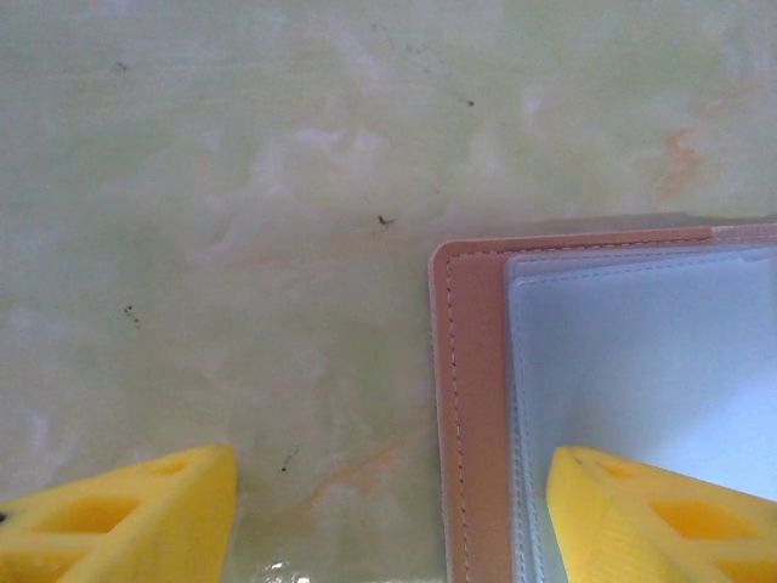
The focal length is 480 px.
the open card holder at pixel (474,401) offset from fingertips = 17 mm right, 4 mm up, 7 mm forward.
